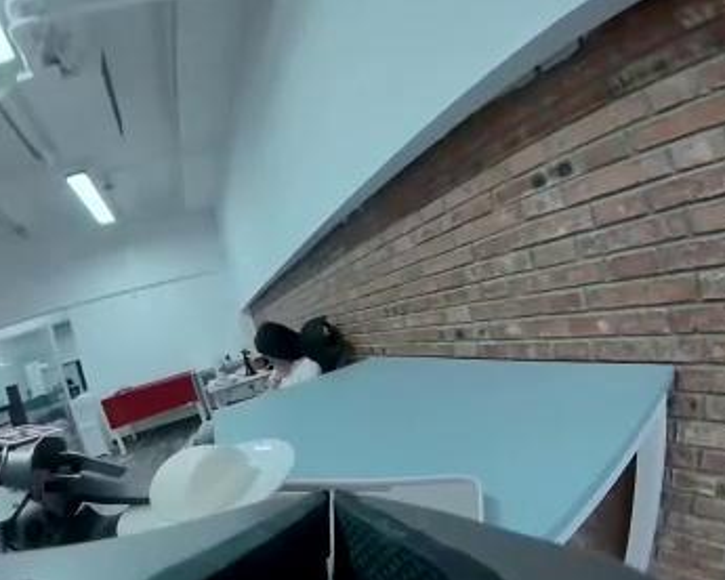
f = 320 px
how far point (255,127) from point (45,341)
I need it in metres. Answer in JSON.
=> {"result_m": 4.01}
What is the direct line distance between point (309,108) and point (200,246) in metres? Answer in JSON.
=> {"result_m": 3.63}
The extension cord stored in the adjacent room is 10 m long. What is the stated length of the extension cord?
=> The stated length of the extension cord is 10 m.
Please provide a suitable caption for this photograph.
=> A tilted view from a gripper shows an indoor workspace with a table beside a brick wall.
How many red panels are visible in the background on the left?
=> One red panel.
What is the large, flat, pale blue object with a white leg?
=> It is a table.
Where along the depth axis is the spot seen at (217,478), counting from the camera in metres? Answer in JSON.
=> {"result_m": 0.22}
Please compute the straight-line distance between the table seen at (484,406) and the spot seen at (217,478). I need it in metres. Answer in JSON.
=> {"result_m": 0.56}
